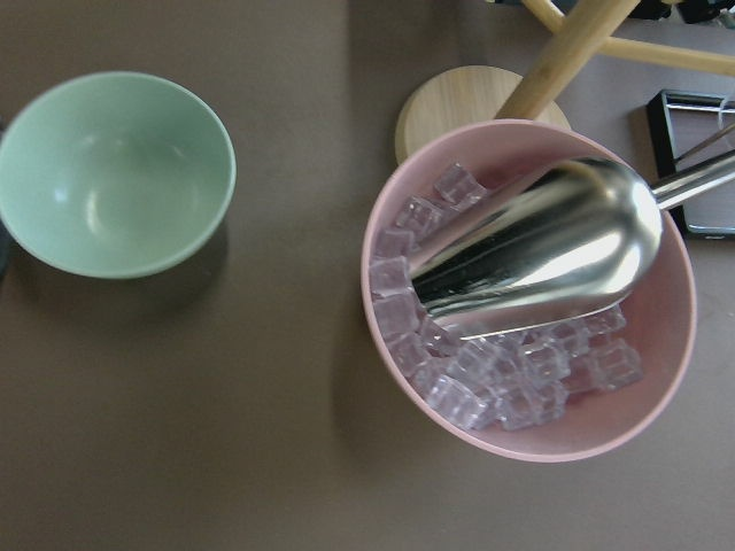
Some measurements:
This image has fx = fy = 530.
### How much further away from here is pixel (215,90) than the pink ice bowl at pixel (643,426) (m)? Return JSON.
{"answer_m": 0.100}

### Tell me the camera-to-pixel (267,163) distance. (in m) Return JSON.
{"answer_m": 0.395}

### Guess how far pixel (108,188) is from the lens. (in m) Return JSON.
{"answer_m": 0.362}

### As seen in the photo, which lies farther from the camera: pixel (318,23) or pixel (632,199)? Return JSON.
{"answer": "pixel (318,23)"}

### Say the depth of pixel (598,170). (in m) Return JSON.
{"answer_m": 0.314}

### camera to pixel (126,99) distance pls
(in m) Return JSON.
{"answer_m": 0.348}

